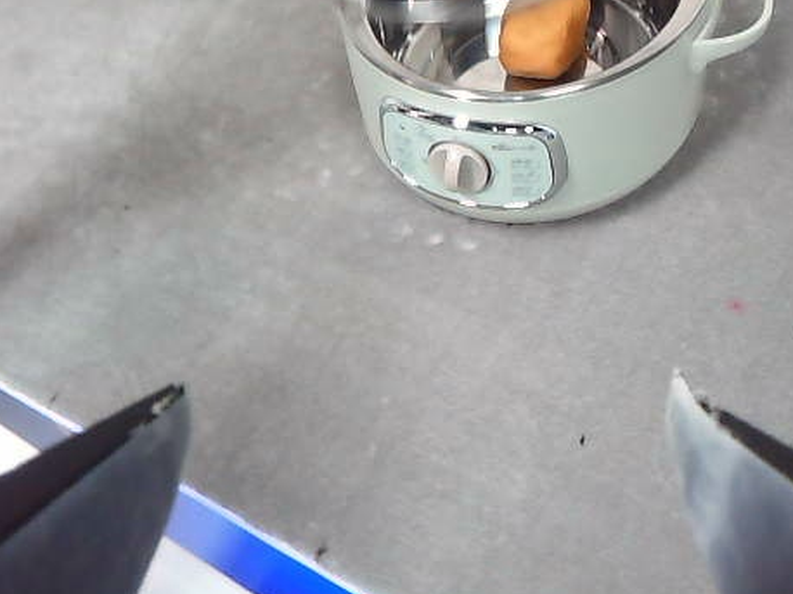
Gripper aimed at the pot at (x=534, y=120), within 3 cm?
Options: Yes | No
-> No
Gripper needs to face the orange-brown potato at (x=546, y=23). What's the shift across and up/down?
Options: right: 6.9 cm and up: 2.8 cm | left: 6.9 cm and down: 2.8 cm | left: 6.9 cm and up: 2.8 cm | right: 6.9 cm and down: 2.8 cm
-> right: 6.9 cm and up: 2.8 cm
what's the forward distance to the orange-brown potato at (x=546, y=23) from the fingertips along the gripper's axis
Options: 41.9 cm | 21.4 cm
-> 41.9 cm
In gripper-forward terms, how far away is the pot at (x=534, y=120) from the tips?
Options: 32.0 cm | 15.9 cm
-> 32.0 cm
